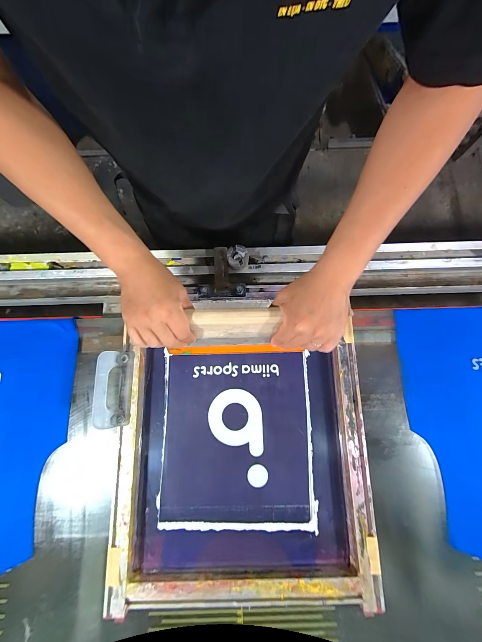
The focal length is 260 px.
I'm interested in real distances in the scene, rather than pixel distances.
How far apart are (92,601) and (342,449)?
0.47 m

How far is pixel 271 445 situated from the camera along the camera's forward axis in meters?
0.44

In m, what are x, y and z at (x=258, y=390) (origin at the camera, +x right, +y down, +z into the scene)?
(0.030, 0.121, 0.459)

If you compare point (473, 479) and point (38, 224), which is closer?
point (473, 479)

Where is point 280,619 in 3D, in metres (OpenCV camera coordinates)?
(0.061, 0.457, 0.401)

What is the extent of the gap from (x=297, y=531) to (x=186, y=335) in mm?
355

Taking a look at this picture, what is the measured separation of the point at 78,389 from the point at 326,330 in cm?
43.1

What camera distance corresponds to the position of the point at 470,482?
462 mm

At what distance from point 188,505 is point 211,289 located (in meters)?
0.36

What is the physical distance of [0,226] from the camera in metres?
1.56

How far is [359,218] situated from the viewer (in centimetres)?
31.4

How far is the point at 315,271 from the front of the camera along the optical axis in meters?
0.35

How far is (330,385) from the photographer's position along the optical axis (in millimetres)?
463

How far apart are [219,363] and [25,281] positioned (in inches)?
15.36

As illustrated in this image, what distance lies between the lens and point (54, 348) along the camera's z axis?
1.546ft

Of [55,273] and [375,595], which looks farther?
[55,273]

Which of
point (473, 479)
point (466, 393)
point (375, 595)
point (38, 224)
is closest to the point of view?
point (375, 595)

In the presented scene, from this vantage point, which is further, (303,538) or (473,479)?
(473,479)

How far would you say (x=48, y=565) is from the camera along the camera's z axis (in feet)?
1.36

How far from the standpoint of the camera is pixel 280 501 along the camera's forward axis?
0.42 metres

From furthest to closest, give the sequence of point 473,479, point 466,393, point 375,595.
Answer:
point 466,393 > point 473,479 > point 375,595

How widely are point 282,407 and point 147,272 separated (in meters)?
0.31

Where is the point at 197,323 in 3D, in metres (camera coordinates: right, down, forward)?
(-0.062, 0.003, 0.378)
